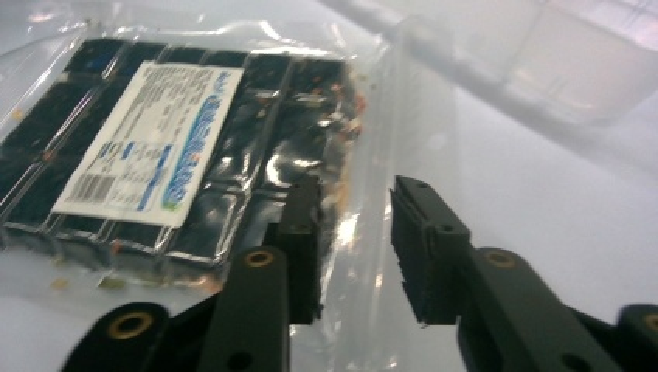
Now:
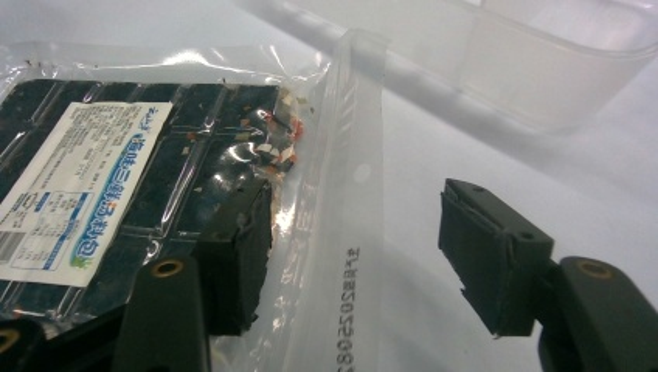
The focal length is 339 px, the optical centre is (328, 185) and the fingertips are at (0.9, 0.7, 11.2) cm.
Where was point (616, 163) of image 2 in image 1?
[647, 153]
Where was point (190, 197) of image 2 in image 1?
[269, 156]
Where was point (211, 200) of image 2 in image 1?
[290, 159]
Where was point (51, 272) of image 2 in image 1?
[145, 212]
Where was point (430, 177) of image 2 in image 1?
[481, 155]
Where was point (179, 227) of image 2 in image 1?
[261, 181]
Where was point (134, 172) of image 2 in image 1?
[213, 130]
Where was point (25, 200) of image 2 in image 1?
[111, 148]
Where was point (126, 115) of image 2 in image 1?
[199, 77]
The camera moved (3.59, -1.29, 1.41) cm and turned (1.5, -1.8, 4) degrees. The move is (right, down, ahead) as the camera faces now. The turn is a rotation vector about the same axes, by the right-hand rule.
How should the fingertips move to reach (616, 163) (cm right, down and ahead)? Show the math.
Same point in image 1: (647, 153)
Lens distortion: small
Corrected for the turn = (647, 153) rotated by (-1.5, 1.8, -4) degrees = (664, 138)
Parallax in x = 664 - 616 = 48 px
Pixels from centre = 664 - 328 = 336 px
Depth = (focal length · move right - pixels from centre · move ahead) / parallax = (339 · 3.59 - 336 · 1.41) / 48 = (1217.01 - 473.76) / 48 = 743.25 / 48 = 15.5 cm
Right of the camera ≈ 13.4 cm
Down from the camera ≈ -1.0 cm
From the fingertips = (right, down, depth) - fingertips = (13.4, -1.0, 15.5) - (0.9, 0.7, 11.2) = (12.5, -1.7, 4.3) cm
Between the fingers? no
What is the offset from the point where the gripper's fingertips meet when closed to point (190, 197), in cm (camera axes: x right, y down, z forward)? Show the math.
Same point in image 1: (269, 156)
Lens distortion: small
Corrected for the turn = (269, 156) rotated by (-1.5, 1.8, -4) degrees = (278, 169)
Parallax in x = 278 - 190 = 88 px
Pixels from centre = 278 - 328 = -50 px
Depth = (focal length · move right - pixels from centre · move ahead) / parallax = (339 · 3.59 - (-50) · 1.41) / 88 = (1217.01 - (-70.5)) / 88 = 1287.51 / 88 = 14.6 cm
Right of the camera = (x - centre x) · depth / focal length = (190 - 328) · 14.6 / 339 = -5.9 cm
Down from the camera = (y - centre y) · depth / focal length = (197 - 185) · 14.6 / 339 = 0.5 cm
From the fingertips = (right, down, depth) - fingertips = (-5.9, 0.5, 14.6) - (0.9, 0.7, 11.2) = (-6.8, -0.2, 3.4) cm
Between the fingers? no
